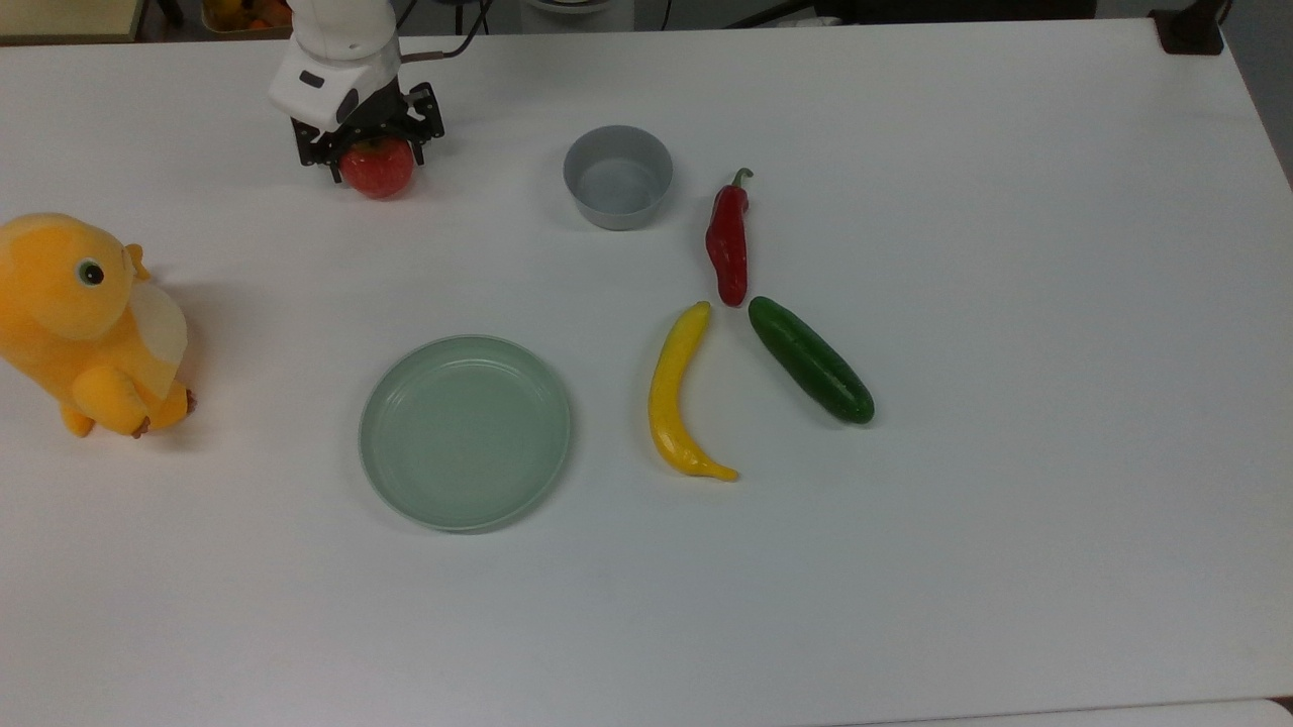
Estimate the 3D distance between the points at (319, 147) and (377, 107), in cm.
11.5
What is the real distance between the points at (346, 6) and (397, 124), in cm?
20.1
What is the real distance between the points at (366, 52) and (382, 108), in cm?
8.5
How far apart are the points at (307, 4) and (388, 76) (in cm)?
10.9
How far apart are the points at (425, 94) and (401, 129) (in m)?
0.04
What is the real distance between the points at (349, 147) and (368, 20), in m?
0.19
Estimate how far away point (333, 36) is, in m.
0.76
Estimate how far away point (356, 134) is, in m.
0.91
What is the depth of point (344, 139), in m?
0.91
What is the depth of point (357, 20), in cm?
74.4
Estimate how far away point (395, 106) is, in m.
0.88
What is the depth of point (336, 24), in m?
0.74
